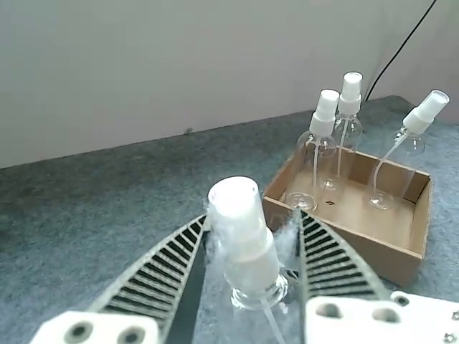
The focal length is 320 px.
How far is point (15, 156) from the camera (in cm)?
40.8
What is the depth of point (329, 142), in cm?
33.4
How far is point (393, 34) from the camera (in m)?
0.600
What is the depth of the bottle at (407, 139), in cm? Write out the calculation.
Actual size ≈ 14.4 cm
Edge pixels: (375, 207), (430, 92)
Size in pixels = √((430 - 375)² + (207 - 92)²) = 127 px
Depth = focal length × actual size / size in pixels = 320 × 14.4 / 127 = 36.3 cm
